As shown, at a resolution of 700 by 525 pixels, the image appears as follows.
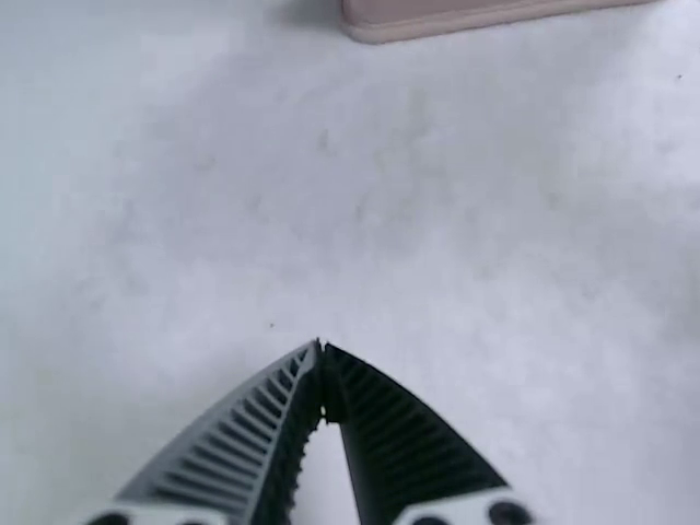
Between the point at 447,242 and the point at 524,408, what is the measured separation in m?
0.061

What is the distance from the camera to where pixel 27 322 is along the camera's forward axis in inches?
7.40

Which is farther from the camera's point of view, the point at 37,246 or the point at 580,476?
the point at 37,246

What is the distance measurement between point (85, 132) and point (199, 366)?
0.114 meters

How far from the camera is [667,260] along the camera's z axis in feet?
0.557

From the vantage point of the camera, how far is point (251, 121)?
0.206 meters

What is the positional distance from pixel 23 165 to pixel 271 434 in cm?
17.9

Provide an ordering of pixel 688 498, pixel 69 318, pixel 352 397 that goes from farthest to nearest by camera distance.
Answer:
pixel 69 318, pixel 688 498, pixel 352 397

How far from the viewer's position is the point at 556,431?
0.157m

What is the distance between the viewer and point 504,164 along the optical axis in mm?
188

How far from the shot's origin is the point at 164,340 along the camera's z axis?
7.09 inches

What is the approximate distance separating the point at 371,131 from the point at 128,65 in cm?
11.4

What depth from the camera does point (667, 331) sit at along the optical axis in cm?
16.2

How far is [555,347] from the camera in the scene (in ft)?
0.540

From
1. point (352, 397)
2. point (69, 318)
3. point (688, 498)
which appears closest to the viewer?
point (352, 397)

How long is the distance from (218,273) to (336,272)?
4.4 cm

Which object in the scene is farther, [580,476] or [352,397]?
[580,476]

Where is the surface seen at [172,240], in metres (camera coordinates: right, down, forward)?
(-0.064, -0.006, 0.192)

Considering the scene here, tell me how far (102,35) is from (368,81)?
0.411ft

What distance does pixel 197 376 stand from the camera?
0.175 m

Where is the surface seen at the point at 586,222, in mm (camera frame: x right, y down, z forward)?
(88, -12, 177)

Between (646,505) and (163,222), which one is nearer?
(646,505)

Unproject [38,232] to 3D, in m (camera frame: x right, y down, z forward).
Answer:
(-0.120, -0.010, 0.199)
